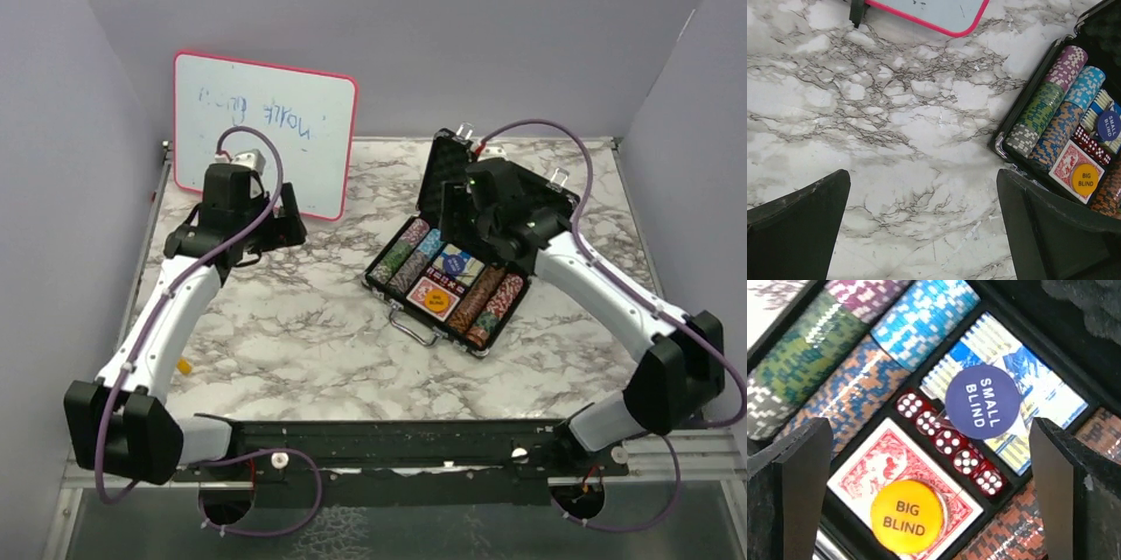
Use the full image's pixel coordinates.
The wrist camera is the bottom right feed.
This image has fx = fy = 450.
Could you estimate how far the orange button @ (905, 515) is from the camera? Use centimeters.
Answer: About 29.8 cm
I need the width of the blue button @ (982, 401). Use centimeters.
Answer: About 4.9 cm
More than 10 cm wide: is that true of the orange button @ (905, 515)? Write 1 for yes and 0 for no.
Answer: 0
